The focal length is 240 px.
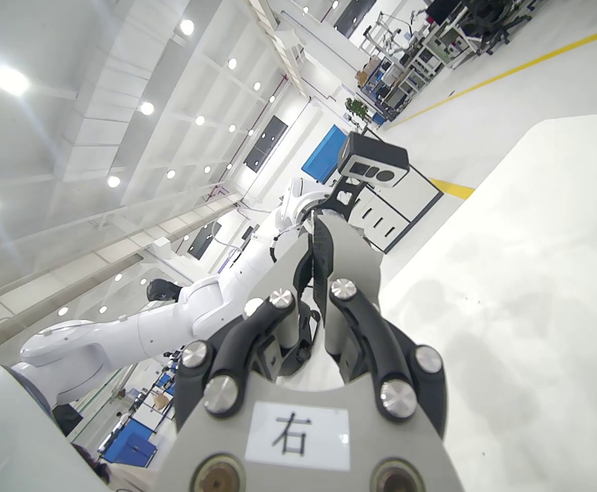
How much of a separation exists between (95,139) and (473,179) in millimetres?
4955

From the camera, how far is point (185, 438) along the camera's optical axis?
5.3 cm

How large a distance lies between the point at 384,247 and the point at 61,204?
5.100 meters

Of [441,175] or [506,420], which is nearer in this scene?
[506,420]

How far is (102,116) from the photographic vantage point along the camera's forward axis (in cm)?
330.2

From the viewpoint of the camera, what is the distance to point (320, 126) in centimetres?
634.2

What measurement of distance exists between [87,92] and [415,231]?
4537 millimetres

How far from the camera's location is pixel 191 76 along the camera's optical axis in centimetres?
421.4

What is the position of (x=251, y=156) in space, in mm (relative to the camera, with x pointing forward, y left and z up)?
(6538, 1273, 2513)

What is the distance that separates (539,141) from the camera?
39.3 centimetres

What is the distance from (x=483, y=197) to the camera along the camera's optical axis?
0.456m

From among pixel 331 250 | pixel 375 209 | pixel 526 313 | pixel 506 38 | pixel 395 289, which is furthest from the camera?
pixel 506 38

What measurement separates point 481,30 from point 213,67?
460.4cm

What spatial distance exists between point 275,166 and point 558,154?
21.133 feet

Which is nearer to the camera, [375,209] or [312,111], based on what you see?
[375,209]

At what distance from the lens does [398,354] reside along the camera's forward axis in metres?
0.066

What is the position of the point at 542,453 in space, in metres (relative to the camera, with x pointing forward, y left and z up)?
(0.187, -0.213, -0.184)

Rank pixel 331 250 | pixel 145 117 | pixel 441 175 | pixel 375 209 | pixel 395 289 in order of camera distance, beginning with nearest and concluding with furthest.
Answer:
1. pixel 331 250
2. pixel 395 289
3. pixel 375 209
4. pixel 441 175
5. pixel 145 117

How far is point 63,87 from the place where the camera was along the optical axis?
271.7 cm

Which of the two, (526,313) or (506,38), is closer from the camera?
(526,313)

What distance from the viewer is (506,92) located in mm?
2051

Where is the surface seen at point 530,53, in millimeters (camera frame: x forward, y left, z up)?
(2011, -2311, 1904)

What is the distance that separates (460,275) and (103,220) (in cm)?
608.2
